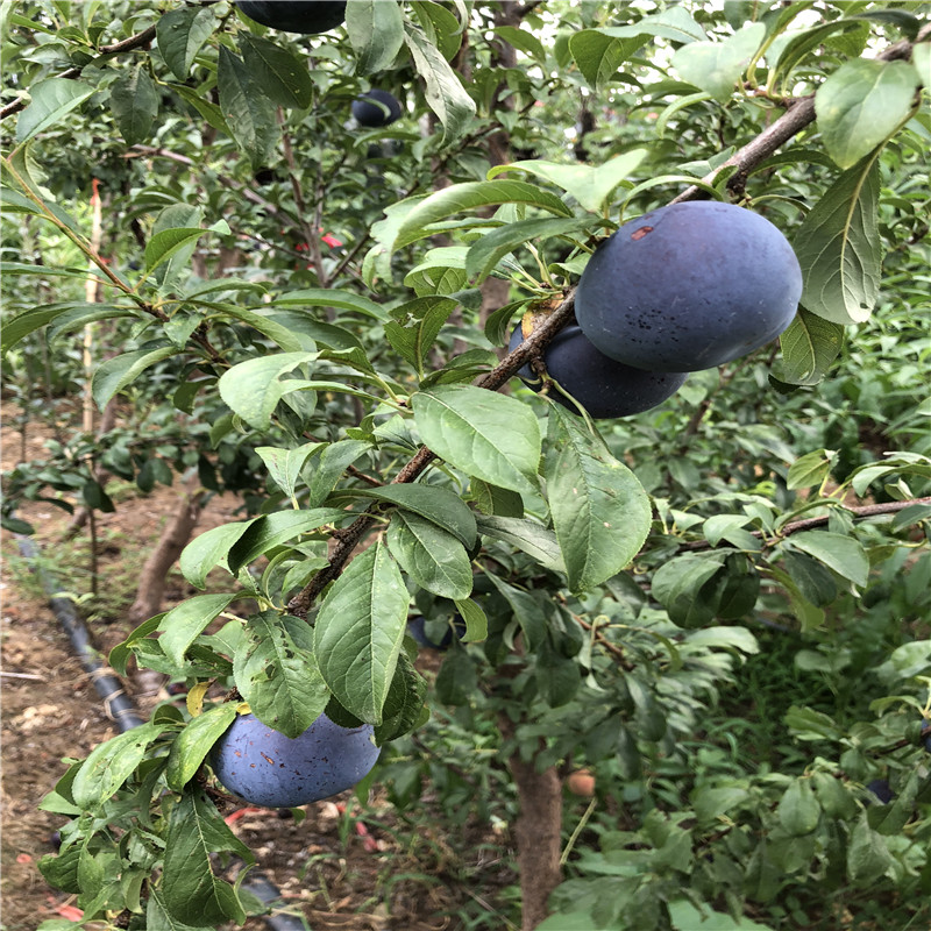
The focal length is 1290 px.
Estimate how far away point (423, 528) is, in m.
0.428
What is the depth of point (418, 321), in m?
0.442
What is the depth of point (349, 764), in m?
0.475
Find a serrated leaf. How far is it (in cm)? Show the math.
Position in the image: (591, 504)
Opposite edges: (566, 411), (610, 576)
Size in the image = √((610 − 566)² + (576 − 411)²) = 171 px
True size ≈ 5.3 cm
Depth = focal length × true size / size in the image = 1290 × 5.3 / 171 = 40.0 cm
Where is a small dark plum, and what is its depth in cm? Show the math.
Position in the image: (689, 289)
Opposite edges: (575, 312), (798, 265)
Size in the image = √((798 − 575)² + (312 − 265)²) = 228 px
True size ≈ 6.7 cm
Depth = focal length × true size / size in the image = 1290 × 6.7 / 228 = 37.9 cm
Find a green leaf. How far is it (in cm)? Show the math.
Position in the image: (363, 633)
Opposite edges: (352, 712), (372, 545)
Size in the image = √((372 − 352)² + (712 − 545)²) = 168 px
True size ≈ 5.3 cm
Depth = focal length × true size / size in the image = 1290 × 5.3 / 168 = 40.7 cm
